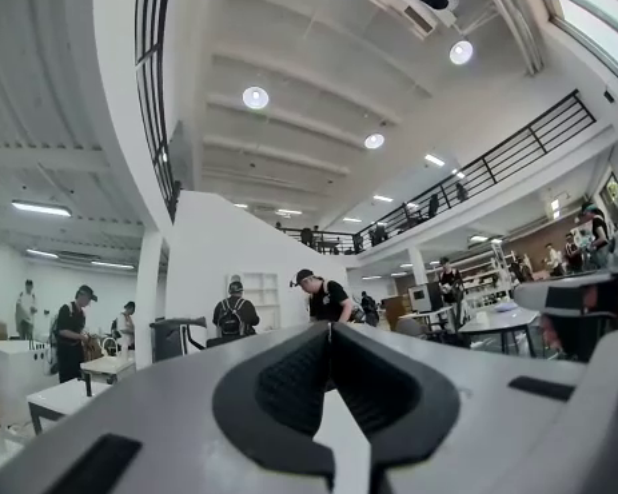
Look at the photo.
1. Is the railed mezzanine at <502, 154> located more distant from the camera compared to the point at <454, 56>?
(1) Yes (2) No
1
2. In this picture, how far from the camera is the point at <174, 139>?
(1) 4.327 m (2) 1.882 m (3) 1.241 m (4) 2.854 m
1
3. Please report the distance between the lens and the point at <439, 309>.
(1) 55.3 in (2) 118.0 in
2
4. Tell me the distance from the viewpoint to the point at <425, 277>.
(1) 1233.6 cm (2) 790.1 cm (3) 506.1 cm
3
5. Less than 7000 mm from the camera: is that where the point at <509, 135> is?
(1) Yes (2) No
1
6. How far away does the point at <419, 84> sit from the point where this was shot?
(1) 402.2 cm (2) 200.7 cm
1
